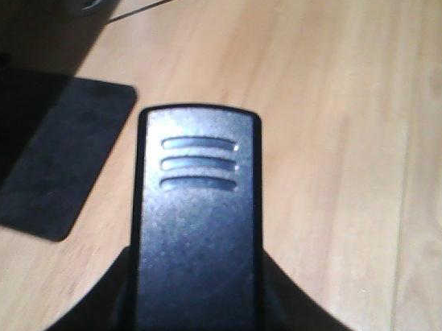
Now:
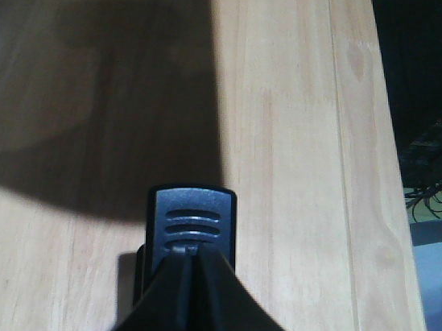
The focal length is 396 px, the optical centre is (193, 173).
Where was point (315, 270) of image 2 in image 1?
[365, 253]
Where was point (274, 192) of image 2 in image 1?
[340, 193]
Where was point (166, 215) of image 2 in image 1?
moved
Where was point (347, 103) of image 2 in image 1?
[420, 121]
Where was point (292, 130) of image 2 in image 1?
[363, 145]
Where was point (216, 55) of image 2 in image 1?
[306, 89]
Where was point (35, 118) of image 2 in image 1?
hidden
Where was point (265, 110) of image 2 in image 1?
[341, 130]
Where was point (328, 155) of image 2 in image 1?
[393, 165]
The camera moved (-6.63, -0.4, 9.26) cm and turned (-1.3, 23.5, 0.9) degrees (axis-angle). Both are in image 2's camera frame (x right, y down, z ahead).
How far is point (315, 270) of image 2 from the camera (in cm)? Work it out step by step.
Match in image 1: (365, 253)
Lens distortion: small
With the camera's turn undone = (365, 253) rotated by (1.3, -23.5, -0.9) degrees = (194, 236)
Disparity in x = 194 − 315 = -121 px
Pixels from centre = 194 − 193 = 1 px
Depth = (focal length × move right − pixels from centre × move ahead) ÷ disparity = (396 × (-6.63) − 1 × 9.26) ÷ (-121) = (-2625.48 − 9.26) ÷ (-121) = -2634.74 ÷ (-121) = 21.8 cm
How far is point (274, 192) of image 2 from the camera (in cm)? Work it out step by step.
Match in image 1: (340, 193)
Lens distortion: small
With the camera's turn undone = (340, 193) rotated by (1.3, -23.5, -0.9) degrees = (171, 182)
Disparity in x = 171 − 274 = -103 px
Pixels from centre = 171 − 193 = -22 px
Depth = (focal length × move right − pixels from centre × move ahead) ÷ disparity = (396 × (-6.63) − (-22) × 9.26) ÷ (-103) = (-2625.48 − (-203.72)) ÷ (-103) = -2421.76 ÷ (-103) = 23.5 cm
